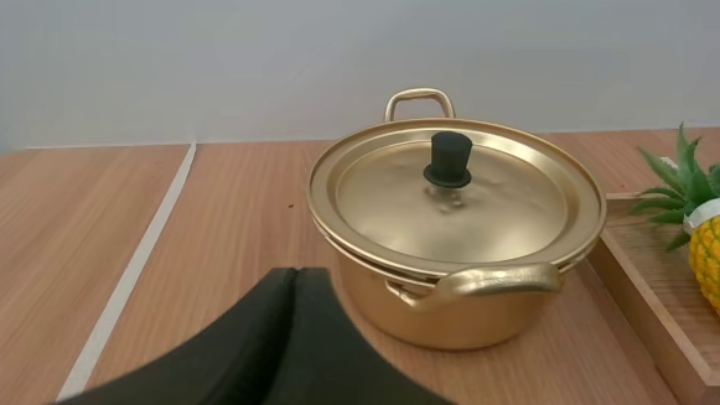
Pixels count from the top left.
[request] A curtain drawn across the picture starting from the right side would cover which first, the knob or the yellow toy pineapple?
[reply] the yellow toy pineapple
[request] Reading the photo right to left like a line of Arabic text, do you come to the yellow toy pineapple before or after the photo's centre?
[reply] before
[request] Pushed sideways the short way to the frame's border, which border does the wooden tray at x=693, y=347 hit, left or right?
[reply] right
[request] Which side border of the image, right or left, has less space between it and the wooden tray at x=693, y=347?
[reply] right
